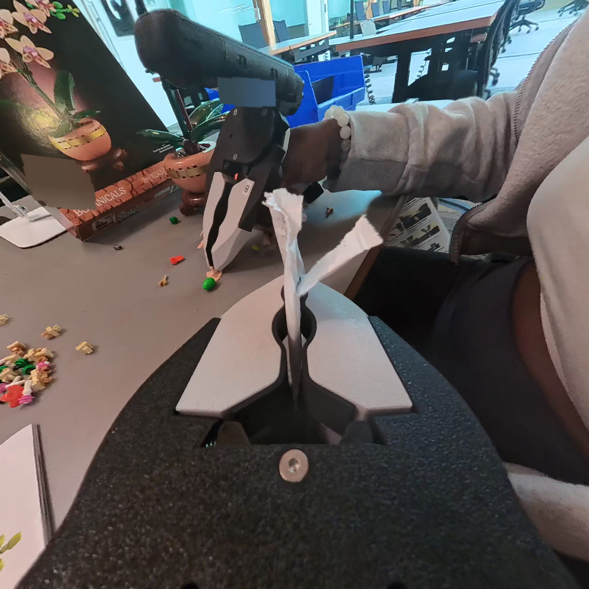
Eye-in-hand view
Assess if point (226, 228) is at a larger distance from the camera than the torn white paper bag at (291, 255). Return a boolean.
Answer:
True
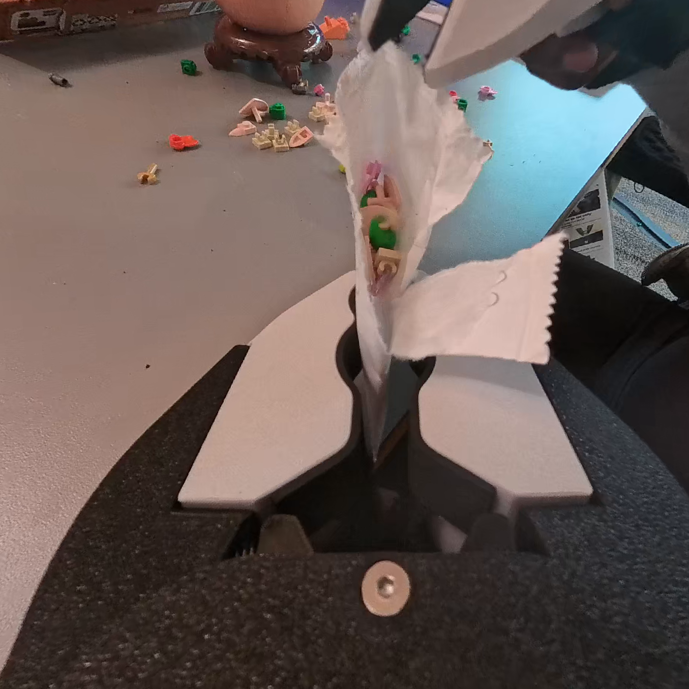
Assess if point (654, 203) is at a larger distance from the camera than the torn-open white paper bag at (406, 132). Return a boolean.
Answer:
True
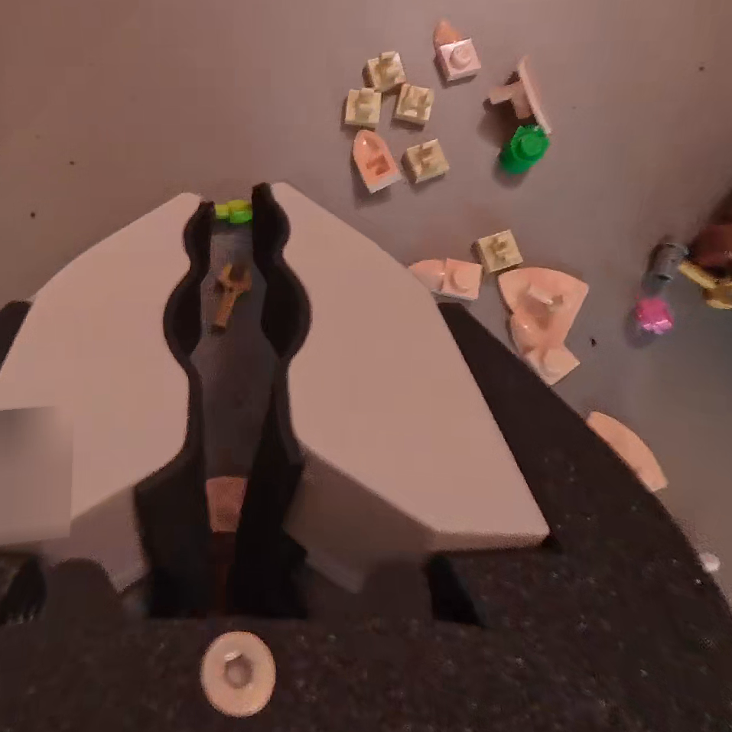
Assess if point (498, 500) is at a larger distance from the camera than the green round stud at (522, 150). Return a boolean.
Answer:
False
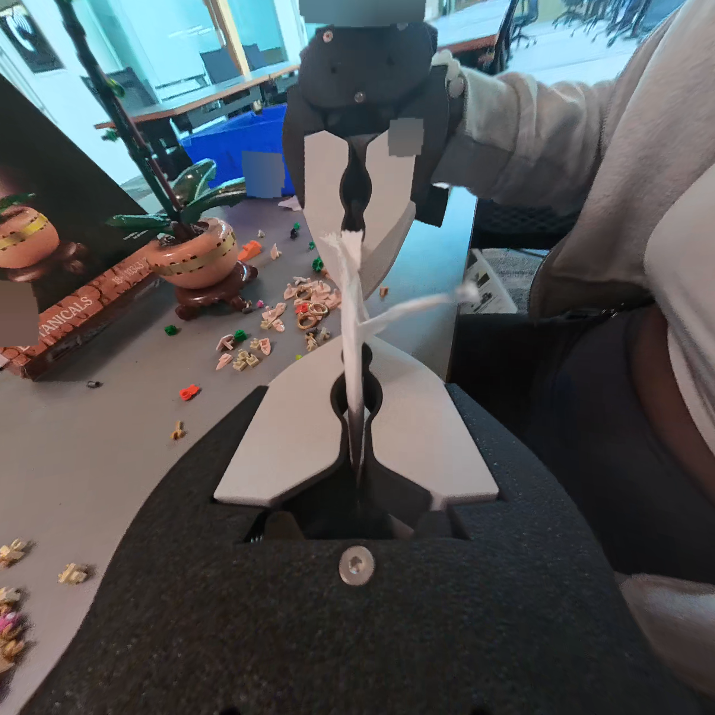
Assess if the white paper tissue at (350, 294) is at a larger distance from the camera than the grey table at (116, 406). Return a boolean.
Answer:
False
